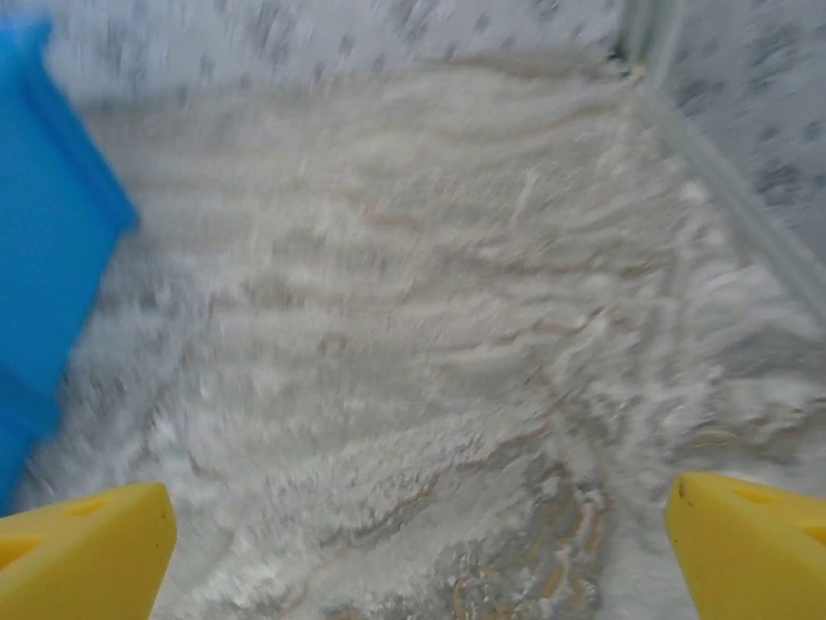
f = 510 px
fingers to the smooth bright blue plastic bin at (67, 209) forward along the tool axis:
18.9 centimeters
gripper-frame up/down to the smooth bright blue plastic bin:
Up 0.8 centimeters
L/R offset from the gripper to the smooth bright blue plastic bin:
Left 18.1 centimeters
